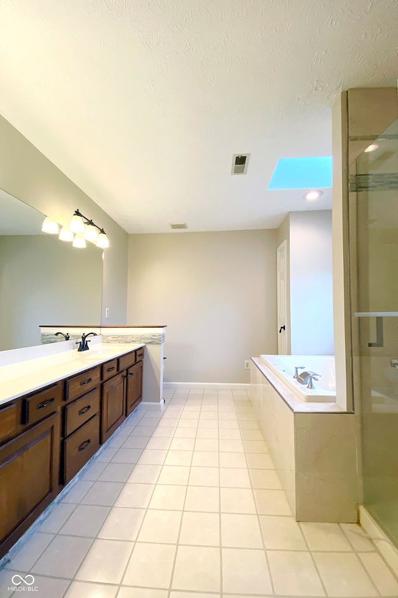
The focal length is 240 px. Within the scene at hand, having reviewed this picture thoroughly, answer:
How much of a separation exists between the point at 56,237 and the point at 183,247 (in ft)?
6.29

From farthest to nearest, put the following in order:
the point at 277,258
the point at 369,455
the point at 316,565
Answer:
the point at 277,258 > the point at 369,455 > the point at 316,565

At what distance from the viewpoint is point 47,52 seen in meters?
1.17

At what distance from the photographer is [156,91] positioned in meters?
1.37

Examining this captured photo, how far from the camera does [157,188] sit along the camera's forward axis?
2.41 m

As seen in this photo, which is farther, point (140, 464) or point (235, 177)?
point (235, 177)

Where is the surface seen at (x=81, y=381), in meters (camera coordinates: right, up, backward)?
(-0.77, -0.54, -1.56)

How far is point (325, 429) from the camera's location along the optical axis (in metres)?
1.30

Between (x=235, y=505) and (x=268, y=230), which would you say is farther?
(x=268, y=230)

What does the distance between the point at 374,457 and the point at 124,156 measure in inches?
101

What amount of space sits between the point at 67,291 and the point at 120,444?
4.72 ft

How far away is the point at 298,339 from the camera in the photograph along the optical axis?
2787 mm

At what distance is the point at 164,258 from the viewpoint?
146 inches

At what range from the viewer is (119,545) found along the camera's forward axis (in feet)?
3.69

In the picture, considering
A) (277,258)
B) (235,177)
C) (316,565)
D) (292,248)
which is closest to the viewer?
(316,565)

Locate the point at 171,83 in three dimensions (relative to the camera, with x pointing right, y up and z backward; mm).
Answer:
(-149, 1187, -1321)

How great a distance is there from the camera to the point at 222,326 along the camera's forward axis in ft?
11.8

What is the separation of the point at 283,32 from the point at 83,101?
44.4 inches

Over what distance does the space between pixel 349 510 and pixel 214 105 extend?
2.42m

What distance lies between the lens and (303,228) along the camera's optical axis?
2.89 metres

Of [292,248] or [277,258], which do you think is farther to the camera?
[277,258]

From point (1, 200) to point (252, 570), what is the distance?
7.88ft

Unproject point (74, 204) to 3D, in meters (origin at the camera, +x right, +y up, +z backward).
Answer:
(-1.22, 0.92, -2.34)
